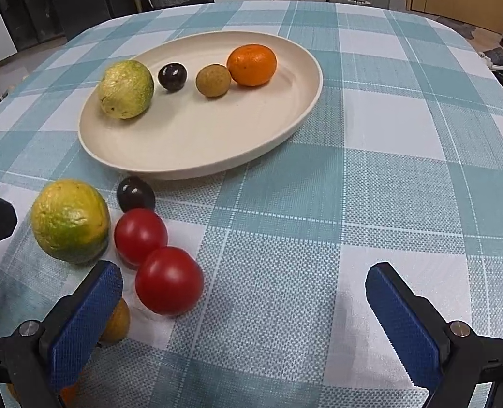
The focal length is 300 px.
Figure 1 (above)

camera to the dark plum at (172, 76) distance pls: 0.230 m.
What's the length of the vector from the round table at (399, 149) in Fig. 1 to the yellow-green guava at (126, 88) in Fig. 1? roughly 0.202 m
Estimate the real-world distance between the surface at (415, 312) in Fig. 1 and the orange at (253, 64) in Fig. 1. Best guess: 0.204 m.
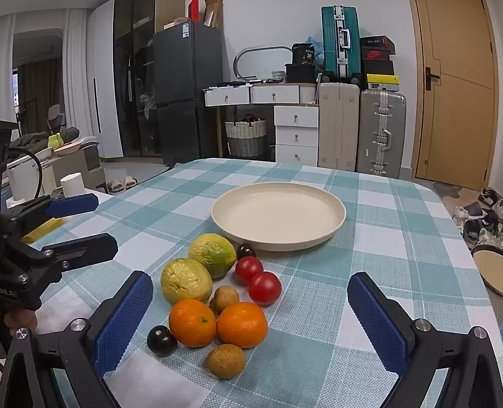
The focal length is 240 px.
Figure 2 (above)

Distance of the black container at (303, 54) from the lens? I'd say 1.629 m.
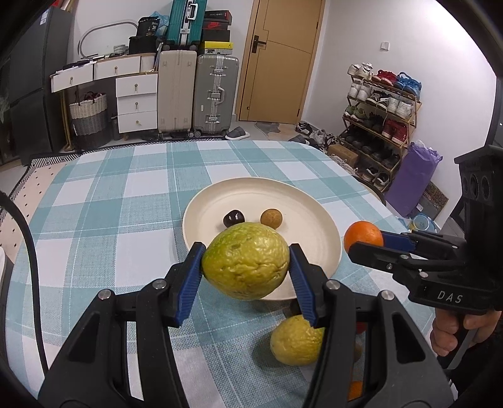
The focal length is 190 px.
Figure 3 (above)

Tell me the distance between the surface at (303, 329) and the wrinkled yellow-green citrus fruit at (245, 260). About 0.100 m apart.
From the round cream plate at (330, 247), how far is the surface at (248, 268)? Roughly 0.201 m in a straight line.
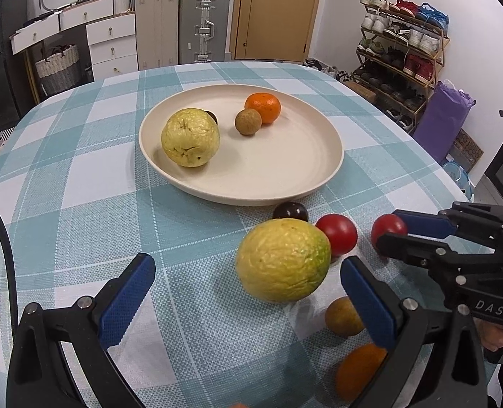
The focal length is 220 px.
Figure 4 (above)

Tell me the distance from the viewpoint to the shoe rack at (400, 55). It's roughly 1.137 m from the lens.
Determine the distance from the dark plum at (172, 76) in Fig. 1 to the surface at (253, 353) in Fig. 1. Close to 0.218 m.
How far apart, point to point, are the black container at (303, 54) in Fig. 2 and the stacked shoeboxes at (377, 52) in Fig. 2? They're about 0.629 m apart.
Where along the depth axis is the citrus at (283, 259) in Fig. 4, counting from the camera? Somewhere near 0.111 m.
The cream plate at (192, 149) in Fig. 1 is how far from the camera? I'd say 0.199 m.
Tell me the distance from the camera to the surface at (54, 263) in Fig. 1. I'd say 0.156 m.
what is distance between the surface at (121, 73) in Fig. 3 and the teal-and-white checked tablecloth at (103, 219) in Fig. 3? roughly 1.616 m
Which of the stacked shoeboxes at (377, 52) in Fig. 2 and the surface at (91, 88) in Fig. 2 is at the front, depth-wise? The stacked shoeboxes at (377, 52) in Fig. 2 is closer.
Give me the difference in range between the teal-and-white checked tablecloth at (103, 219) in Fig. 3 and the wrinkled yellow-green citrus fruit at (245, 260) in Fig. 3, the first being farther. About 0.148 m.
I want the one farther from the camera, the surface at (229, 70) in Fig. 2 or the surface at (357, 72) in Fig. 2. the surface at (229, 70) in Fig. 2
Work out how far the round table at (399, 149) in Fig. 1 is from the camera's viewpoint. Depth: 0.183 m.
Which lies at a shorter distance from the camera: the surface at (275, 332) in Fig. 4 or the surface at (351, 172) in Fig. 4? the surface at (275, 332) in Fig. 4
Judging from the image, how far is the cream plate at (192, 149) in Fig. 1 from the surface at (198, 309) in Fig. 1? My estimate is 0.109 m.
